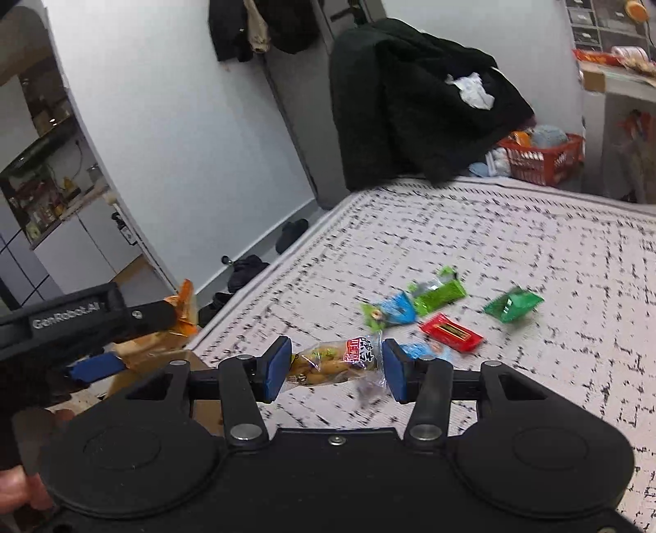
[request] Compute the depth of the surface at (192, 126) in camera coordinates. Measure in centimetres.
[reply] 114.6 centimetres
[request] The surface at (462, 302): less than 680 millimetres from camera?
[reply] Yes
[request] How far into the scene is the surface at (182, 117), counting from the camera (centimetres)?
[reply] 110.0 centimetres
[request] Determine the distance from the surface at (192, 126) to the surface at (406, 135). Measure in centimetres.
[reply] 106.5 centimetres
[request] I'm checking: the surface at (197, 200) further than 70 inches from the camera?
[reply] No
